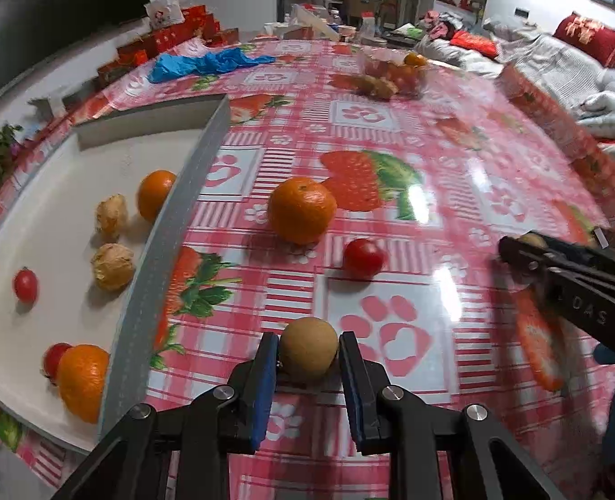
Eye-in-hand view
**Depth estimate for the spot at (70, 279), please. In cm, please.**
Roughly 14.0 cm from the viewpoint.

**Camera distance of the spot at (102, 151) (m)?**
I'd estimate 0.237 m.

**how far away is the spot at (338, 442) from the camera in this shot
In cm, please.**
It's 9.9 cm away.

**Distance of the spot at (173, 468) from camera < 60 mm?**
no

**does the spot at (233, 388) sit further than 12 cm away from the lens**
no

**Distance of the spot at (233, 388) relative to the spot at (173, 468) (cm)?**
They're about 7.5 cm apart.

